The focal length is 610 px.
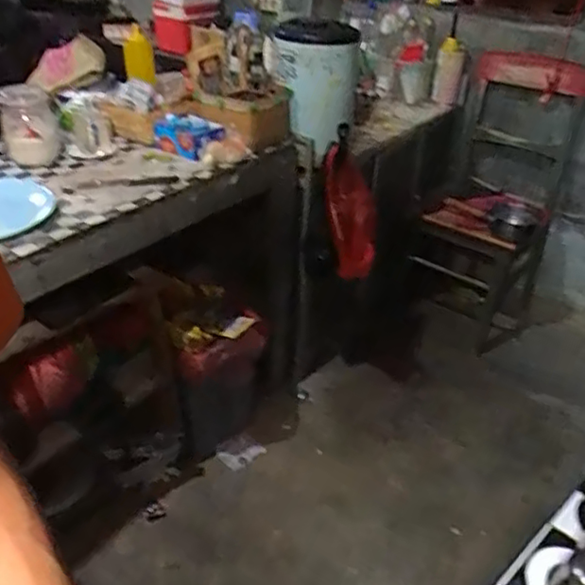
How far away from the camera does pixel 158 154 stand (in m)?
1.280

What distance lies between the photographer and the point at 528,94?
1.658 metres

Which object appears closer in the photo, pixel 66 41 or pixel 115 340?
pixel 115 340

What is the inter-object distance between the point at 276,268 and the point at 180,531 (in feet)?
2.201

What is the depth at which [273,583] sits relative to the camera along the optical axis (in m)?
1.380

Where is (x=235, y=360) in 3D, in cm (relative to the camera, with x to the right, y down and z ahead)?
(-13.8, 16.5, 148.5)

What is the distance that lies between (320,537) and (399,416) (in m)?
0.425

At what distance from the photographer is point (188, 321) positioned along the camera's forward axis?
4.555 feet

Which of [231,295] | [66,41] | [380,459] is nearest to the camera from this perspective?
[231,295]

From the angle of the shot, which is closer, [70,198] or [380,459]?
[70,198]

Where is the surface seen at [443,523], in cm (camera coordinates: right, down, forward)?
(37.2, 56.7, 150.5)

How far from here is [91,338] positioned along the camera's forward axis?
1.304 m

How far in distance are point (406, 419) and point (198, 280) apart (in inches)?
28.76

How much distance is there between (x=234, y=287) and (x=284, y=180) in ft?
0.904

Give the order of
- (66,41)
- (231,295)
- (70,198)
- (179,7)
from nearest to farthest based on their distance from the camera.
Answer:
(70,198) < (231,295) < (179,7) < (66,41)

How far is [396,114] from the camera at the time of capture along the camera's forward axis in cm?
168.2

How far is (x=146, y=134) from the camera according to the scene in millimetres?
1316

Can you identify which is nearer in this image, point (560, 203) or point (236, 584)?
point (236, 584)

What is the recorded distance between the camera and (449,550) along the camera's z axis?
4.756 feet

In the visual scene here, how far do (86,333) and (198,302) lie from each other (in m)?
0.274

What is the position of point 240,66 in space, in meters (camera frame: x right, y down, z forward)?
(-0.113, -0.492, 1.331)

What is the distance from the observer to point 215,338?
1.435 metres

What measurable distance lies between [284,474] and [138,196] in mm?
833
